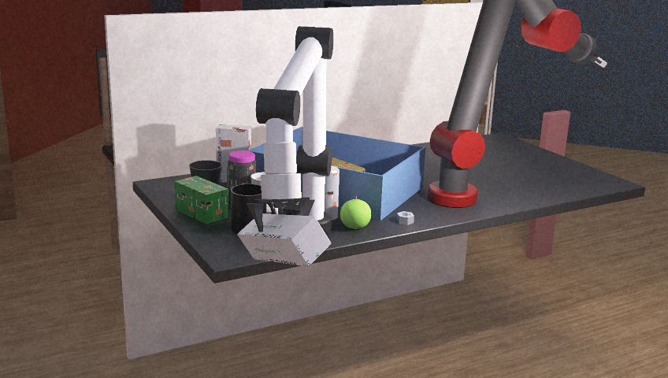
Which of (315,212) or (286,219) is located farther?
(315,212)

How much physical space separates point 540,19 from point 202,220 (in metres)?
0.99

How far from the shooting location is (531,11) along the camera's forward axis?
6.568ft

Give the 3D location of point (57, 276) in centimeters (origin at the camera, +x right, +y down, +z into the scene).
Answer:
(-109.4, 34.7, 310.6)

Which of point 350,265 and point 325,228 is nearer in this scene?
point 325,228

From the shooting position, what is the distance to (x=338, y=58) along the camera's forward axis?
2.59 metres

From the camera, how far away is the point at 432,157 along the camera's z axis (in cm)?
253.5

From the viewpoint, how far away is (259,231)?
153.1 cm

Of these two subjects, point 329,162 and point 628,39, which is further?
point 628,39

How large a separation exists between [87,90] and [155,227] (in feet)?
9.43

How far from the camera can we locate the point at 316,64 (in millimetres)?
1695

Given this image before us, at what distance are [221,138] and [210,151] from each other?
28.8cm

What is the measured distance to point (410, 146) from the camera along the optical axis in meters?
2.23

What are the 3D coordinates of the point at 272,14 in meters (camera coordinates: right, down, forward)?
(-0.189, -0.539, 2.431)

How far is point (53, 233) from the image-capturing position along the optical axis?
138.07 inches

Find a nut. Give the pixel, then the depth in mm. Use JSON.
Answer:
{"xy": [405, 217], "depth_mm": 1976}

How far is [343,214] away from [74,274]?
1.63 meters

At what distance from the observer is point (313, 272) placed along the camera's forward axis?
2.81 meters
